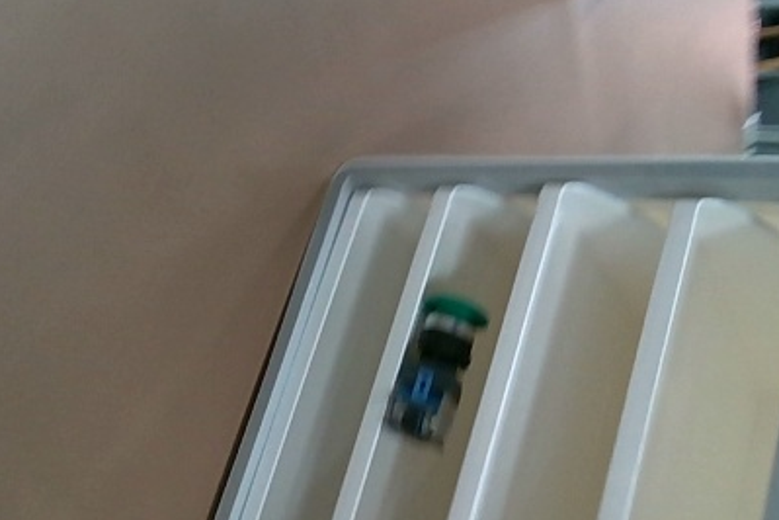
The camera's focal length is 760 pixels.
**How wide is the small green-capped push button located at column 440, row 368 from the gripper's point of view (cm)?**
3.4 centimetres

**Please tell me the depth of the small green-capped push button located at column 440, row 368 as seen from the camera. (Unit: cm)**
40.4 centimetres

